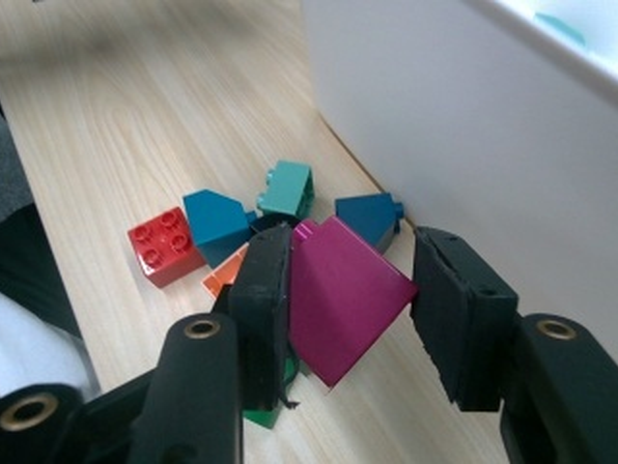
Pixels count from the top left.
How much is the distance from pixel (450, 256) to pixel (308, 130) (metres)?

Just about 0.207 metres.

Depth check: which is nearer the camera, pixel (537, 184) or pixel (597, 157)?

Pixel (597, 157), it seems.

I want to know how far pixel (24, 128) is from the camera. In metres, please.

0.301 metres, roughly.

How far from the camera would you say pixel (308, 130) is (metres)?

I'd say 0.278 metres.

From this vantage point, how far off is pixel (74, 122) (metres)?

Looks like 0.300 metres.

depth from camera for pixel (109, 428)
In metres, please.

0.063 metres from the camera.

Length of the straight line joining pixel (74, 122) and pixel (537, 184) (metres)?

Somewhere around 0.300 metres.

